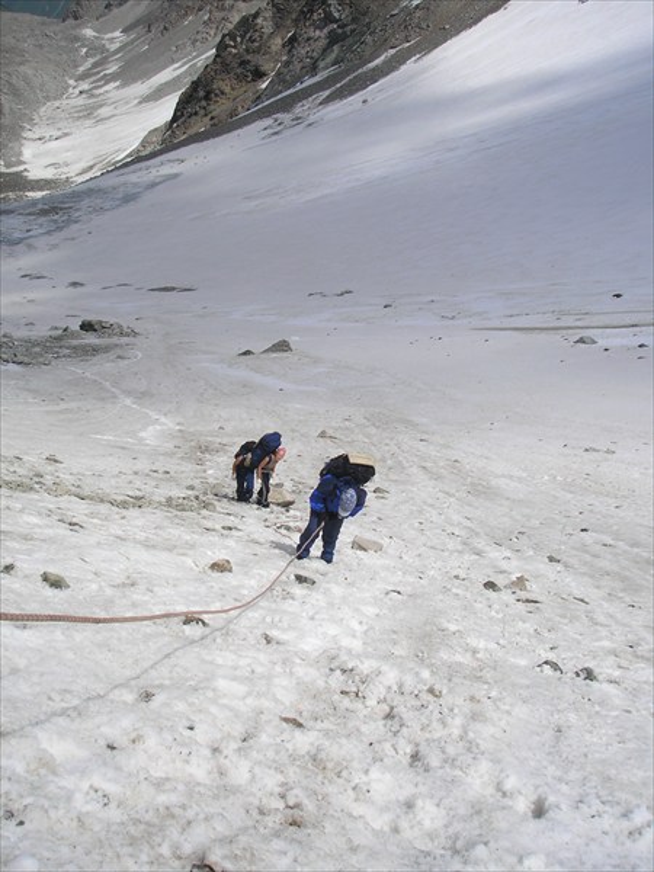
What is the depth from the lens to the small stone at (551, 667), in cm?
498.4
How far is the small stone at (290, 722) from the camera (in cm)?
381.1
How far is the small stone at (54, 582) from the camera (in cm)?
462.5
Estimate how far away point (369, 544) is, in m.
7.082
